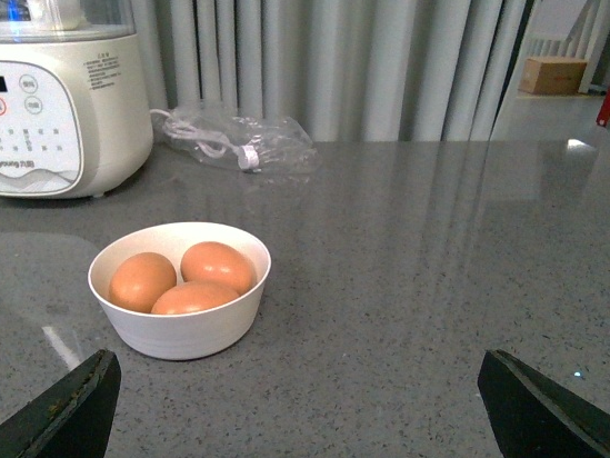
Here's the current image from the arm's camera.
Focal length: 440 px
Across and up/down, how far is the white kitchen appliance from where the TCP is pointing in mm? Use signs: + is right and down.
-213, -6

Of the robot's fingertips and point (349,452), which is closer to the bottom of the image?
Point (349,452)

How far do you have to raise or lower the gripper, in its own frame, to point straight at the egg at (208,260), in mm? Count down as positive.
82

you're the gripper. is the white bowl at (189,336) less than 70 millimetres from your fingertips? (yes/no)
No

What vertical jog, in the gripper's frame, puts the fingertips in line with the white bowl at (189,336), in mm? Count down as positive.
94

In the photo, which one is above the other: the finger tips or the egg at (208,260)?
The egg at (208,260)

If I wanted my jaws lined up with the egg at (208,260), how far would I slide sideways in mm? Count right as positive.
-41

